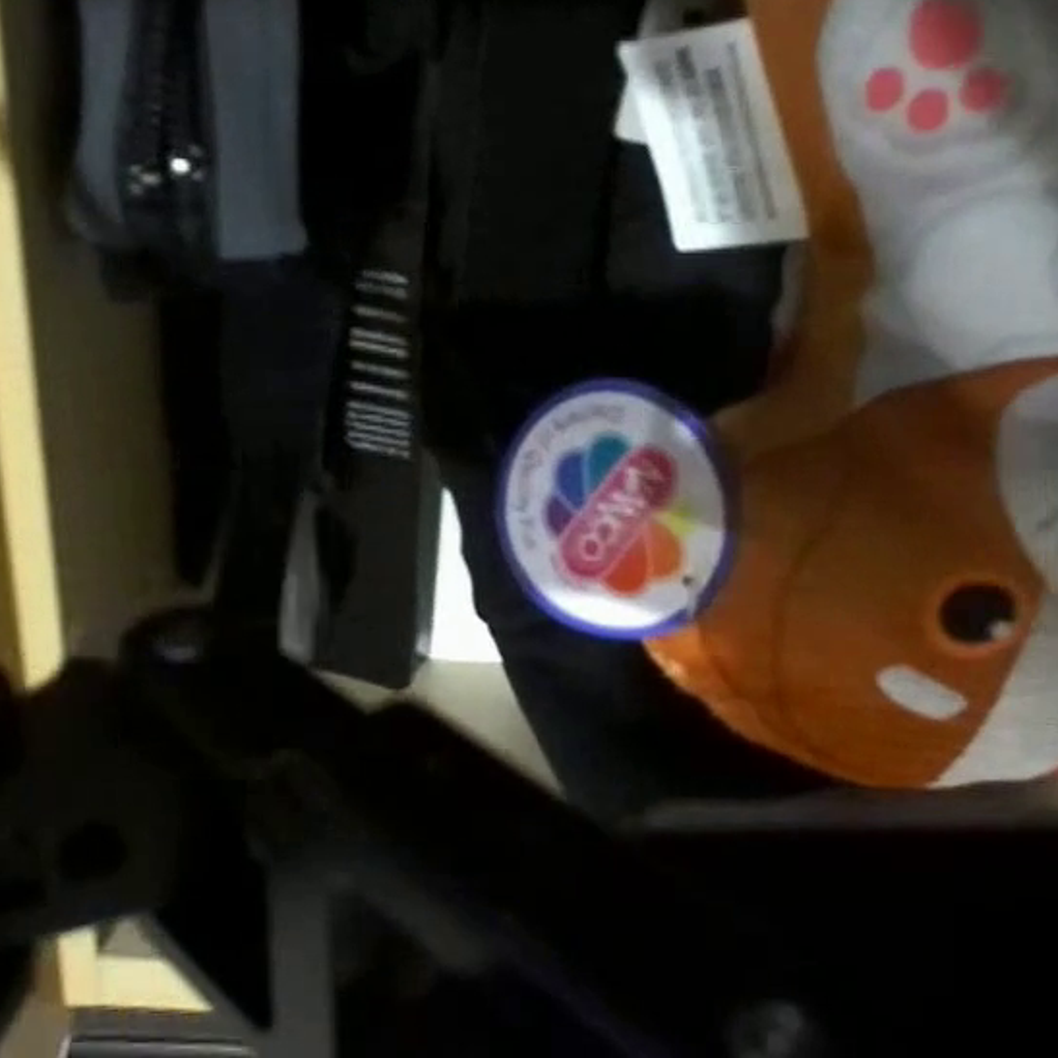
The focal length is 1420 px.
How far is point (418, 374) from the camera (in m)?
0.253
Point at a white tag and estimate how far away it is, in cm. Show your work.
Pixel: (699, 88)
Endpoints: (682, 33), (743, 245)
Apparent span = sqrt((743 - 682)**2 + (245 - 33)**2) = 221 px
Physical span ~ 3.2 cm
Depth = focal length * physical span / apparent span = 1420 * 3.2 / 221 = 20.6 cm
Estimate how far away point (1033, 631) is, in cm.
18.7
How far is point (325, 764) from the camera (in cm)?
9.3
